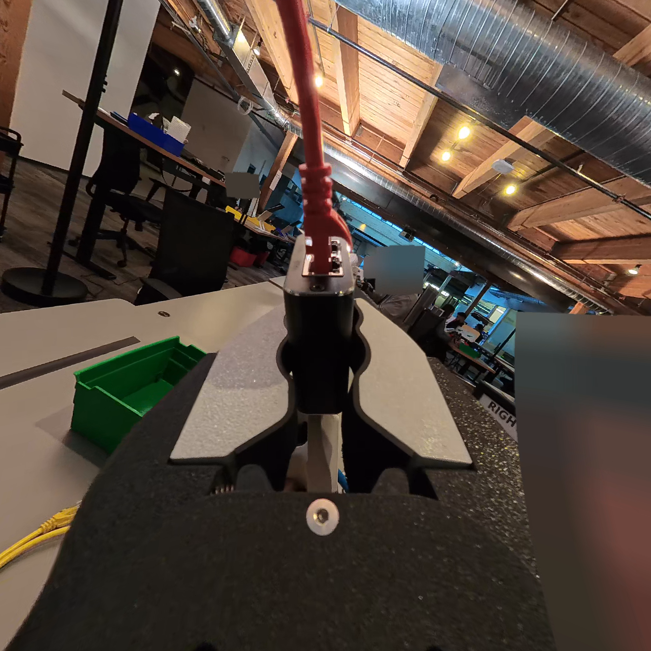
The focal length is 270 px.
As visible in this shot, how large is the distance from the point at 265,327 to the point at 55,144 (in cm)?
600.9

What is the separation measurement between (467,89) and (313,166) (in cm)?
280.4

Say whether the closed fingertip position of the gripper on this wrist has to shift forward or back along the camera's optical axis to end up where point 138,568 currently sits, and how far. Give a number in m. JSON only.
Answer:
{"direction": "back", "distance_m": 0.101}

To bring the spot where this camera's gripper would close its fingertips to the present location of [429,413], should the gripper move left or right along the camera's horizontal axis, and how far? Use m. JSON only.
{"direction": "right", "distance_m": 0.029}

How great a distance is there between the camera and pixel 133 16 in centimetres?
391.1

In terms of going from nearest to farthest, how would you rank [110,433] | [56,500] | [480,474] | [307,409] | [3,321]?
[480,474] → [307,409] → [56,500] → [110,433] → [3,321]

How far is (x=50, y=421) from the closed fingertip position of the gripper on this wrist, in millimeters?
498

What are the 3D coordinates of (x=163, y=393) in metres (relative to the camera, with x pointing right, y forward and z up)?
(-0.325, 0.548, -0.136)

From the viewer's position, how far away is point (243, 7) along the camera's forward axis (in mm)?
4061

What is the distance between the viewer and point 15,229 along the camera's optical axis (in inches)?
84.98

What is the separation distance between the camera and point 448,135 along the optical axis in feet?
13.660

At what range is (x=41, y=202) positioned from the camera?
2.900 metres

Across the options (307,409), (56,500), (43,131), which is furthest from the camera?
(43,131)

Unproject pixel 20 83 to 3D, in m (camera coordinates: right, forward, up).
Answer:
(-3.644, 3.263, 2.895)

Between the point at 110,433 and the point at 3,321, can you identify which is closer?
the point at 110,433

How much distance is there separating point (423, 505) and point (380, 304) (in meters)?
2.226

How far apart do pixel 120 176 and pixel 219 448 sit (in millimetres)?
3268

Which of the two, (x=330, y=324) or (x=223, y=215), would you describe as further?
(x=223, y=215)

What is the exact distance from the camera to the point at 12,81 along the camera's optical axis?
187.3cm

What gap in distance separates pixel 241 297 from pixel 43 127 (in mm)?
4812

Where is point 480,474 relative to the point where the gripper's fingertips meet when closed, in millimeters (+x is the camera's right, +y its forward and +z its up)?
(35, -84, -41)

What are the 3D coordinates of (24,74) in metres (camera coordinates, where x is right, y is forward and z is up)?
(-3.590, 3.254, 2.988)

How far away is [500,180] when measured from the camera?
14.496 feet

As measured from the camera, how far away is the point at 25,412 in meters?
0.393

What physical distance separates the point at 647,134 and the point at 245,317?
2.680 metres

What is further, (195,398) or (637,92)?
(637,92)

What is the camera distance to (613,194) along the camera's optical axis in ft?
8.833
